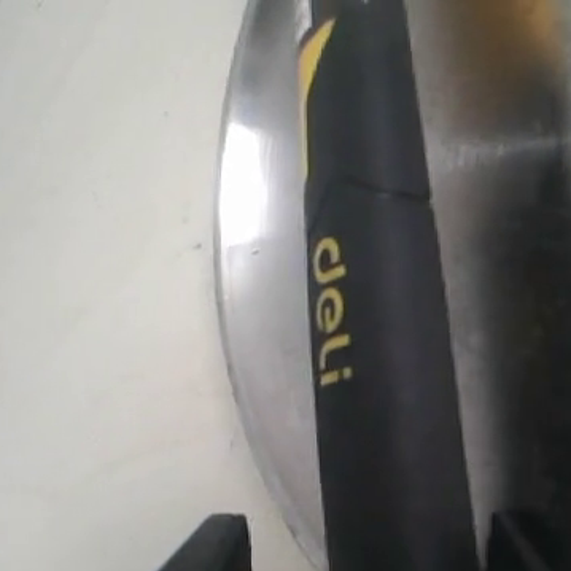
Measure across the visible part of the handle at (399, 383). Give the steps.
Physical span ≈ 2.2 cm
Edges: (315, 394), (454, 377)
Apparent span = √((454 - 315)² + (394 - 377)²) = 140 px
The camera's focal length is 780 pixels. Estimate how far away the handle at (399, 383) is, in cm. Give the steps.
Distance from the camera = focal length × physical span / apparent span = 780 × 2.2 / 140 = 12.3 cm
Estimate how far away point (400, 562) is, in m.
0.114
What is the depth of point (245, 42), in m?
0.205
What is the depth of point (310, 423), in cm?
18.7
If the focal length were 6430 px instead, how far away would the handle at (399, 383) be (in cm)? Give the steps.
Distance from the camera = focal length × physical span / apparent span = 6430 × 2.2 / 140 = 101.0 cm
